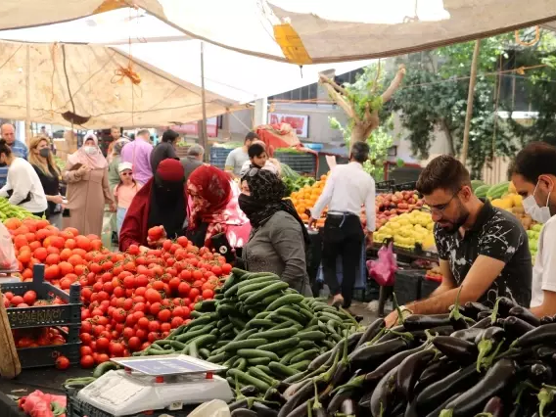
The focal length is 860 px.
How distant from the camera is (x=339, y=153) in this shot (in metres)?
26.1

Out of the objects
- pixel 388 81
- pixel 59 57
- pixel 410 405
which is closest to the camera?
pixel 410 405

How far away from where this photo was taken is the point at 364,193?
1031 cm

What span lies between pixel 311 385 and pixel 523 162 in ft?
5.75

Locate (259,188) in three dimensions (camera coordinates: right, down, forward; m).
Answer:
(-0.12, -0.14, 5.84)

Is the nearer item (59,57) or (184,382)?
(184,382)

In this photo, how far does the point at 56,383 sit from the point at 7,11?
138 inches

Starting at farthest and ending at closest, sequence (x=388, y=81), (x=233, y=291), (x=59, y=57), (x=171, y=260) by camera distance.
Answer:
(x=388, y=81), (x=59, y=57), (x=171, y=260), (x=233, y=291)

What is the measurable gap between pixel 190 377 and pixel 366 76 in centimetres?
2013

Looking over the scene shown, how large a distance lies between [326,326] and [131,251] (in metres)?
2.14

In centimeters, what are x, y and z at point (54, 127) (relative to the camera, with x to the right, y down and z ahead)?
(-1073, -388, 4157)

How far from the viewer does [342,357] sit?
282 cm

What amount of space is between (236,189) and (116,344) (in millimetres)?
3154

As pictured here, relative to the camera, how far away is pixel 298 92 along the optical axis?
1155 inches

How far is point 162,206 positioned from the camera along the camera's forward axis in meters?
7.90

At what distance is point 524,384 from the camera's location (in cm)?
221

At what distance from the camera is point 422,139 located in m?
21.6

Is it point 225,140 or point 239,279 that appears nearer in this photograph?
point 239,279

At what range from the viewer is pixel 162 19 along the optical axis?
20.9 feet

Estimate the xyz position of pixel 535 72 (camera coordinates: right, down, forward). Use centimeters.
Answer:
(556, -292, 1854)

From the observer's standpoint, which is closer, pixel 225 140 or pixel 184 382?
pixel 184 382

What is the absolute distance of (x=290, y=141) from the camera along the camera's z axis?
17904 millimetres

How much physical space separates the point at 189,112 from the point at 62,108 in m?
2.45
